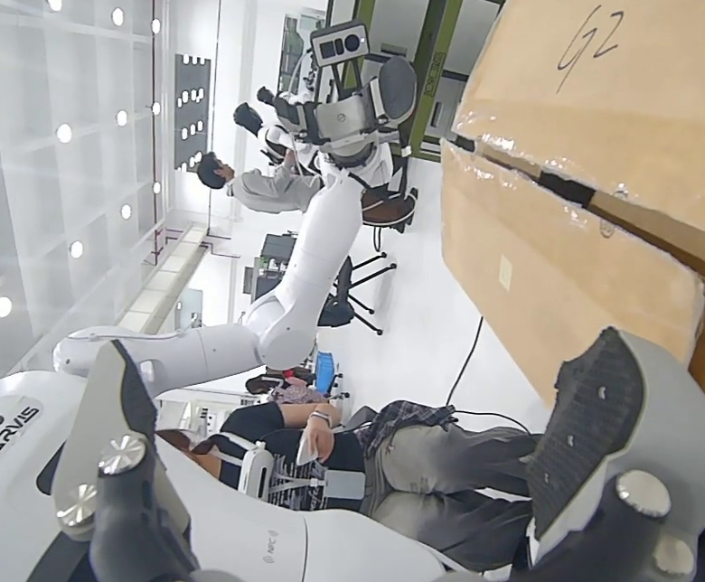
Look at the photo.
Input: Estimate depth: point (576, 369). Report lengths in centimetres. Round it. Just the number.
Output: 10
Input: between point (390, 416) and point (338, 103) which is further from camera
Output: point (390, 416)
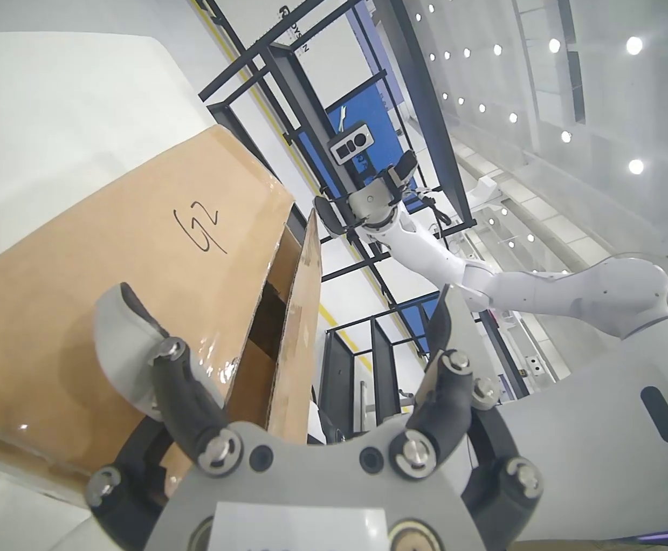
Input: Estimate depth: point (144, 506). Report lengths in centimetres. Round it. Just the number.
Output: 6
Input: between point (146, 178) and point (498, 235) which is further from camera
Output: point (498, 235)
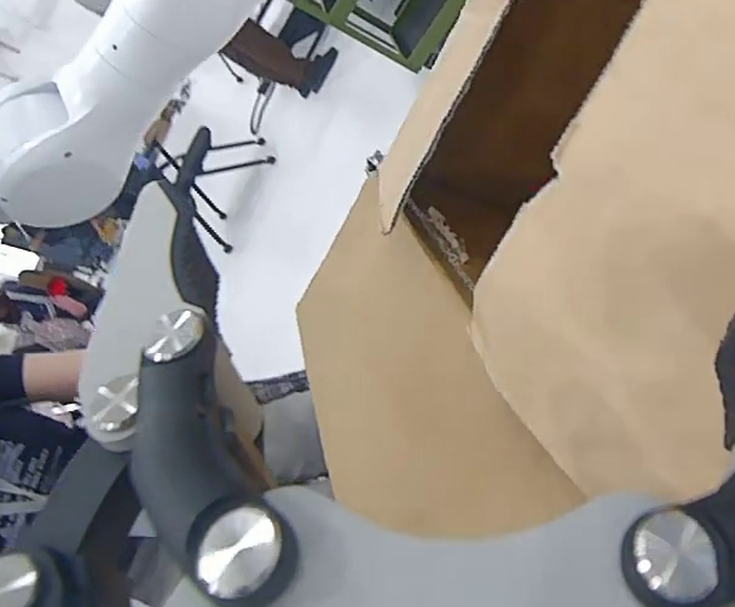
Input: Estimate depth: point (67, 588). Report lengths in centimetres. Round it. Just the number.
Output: 8
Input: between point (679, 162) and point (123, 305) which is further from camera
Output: point (679, 162)
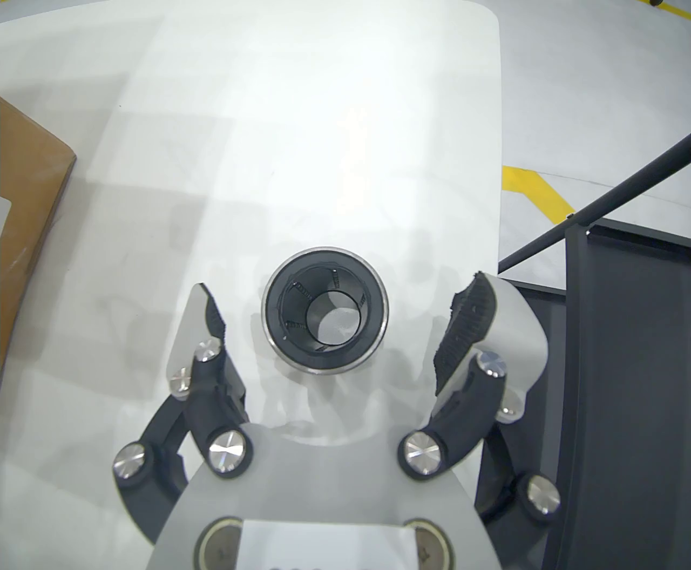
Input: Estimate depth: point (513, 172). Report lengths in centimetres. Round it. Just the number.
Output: 85
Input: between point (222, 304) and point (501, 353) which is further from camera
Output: point (222, 304)
